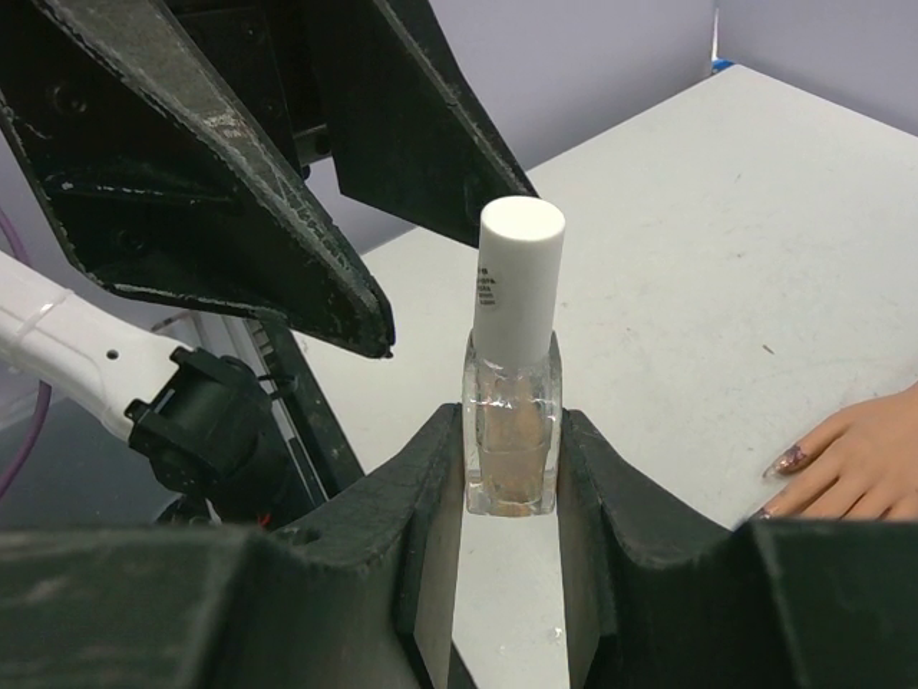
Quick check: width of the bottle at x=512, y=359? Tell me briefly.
1.9 cm, roughly.
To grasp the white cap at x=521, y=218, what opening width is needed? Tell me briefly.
My estimate is 1.4 cm.
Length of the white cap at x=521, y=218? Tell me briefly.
It comes to about 3.1 cm.
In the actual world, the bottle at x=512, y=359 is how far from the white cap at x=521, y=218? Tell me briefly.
I'd say 2.7 cm.
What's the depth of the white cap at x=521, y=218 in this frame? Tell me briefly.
The depth is 10.8 cm.
